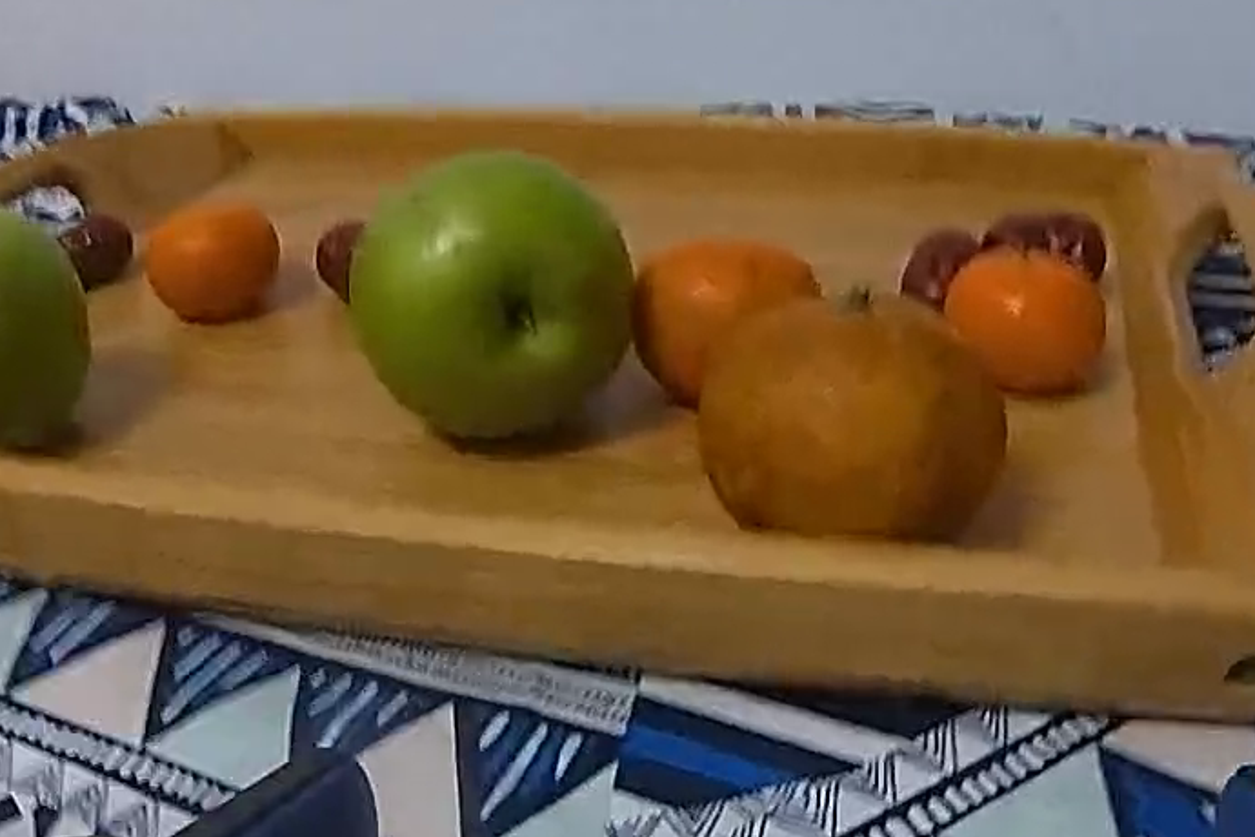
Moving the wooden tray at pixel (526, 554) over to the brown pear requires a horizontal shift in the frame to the right.
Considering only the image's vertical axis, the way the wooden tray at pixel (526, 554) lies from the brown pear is down.
